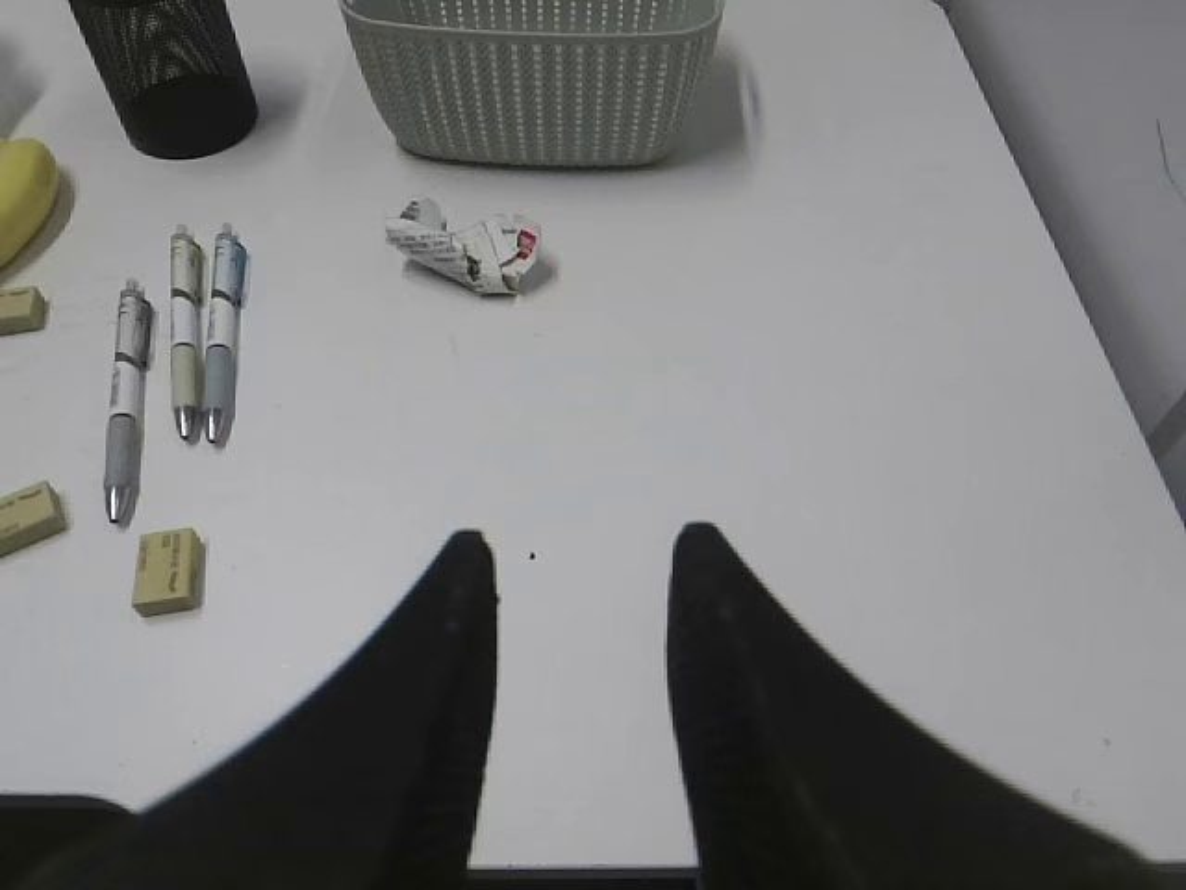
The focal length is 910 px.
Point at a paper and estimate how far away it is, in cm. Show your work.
Location: (471, 249)
Edge pixels: (385, 235), (537, 262)
Apparent span = √((537 - 385)² + (262 - 235)²) = 154 px
Real span ≈ 7.4 cm
Distance = focal length · real span / apparent span = 910 · 7.4 / 154 = 43.7 cm
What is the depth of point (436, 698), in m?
0.079
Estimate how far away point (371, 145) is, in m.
0.523
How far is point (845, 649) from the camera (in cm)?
34.3
